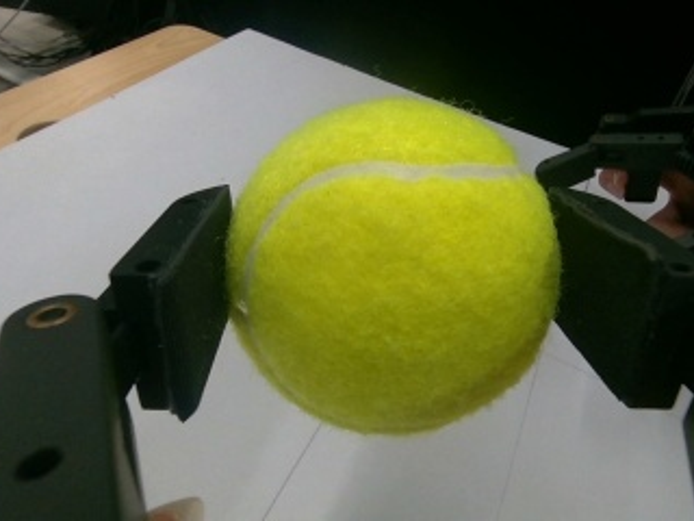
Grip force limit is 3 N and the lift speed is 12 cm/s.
From where this photo was taken, how far away is the yellow tennis ball at <395, 263>? No need to be exact. Tell me briefly.

Roughly 62 mm.

I want to know how far the spot at <270, 231> is from the camera. No need to be exact. Tell me briefly.

68 mm or so.

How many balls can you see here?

Just one

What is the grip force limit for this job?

3 N

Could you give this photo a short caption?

Gripper holding a tennis ball

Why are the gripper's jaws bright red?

The gripper's jaws are actually black, not bright red.

